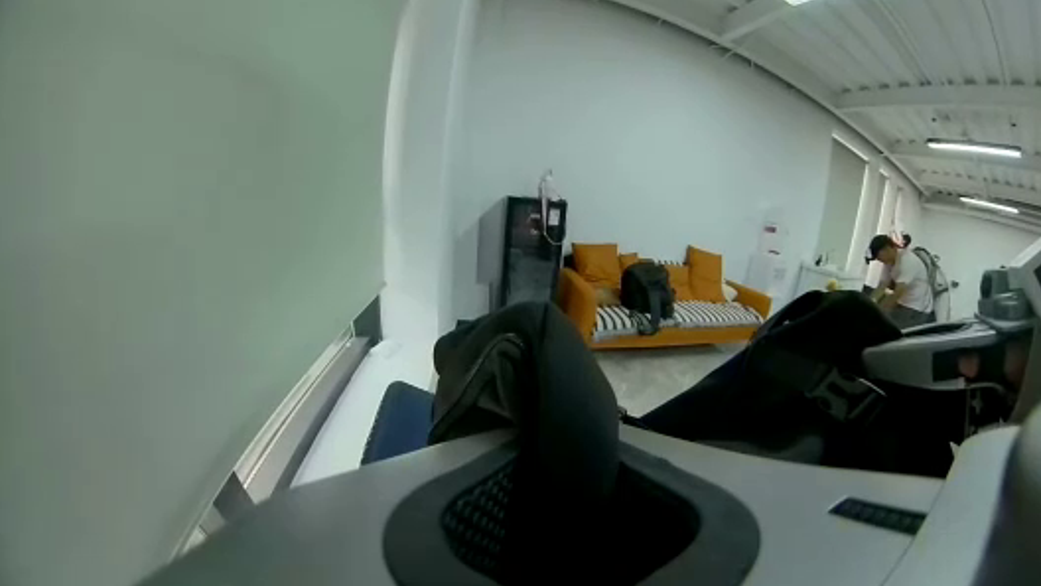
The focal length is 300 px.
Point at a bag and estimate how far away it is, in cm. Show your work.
Position in the image: (645, 281)
Edges: (647, 263), (647, 334)
Apparent size = 334 − 263 = 71 px
Physical size ≈ 45.5 cm
Distance = focal length × physical size ÷ apparent size = 300 × 45.5 ÷ 71 = 192.3 cm
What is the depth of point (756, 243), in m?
2.614
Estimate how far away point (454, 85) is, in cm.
104.5
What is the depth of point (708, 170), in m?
2.300
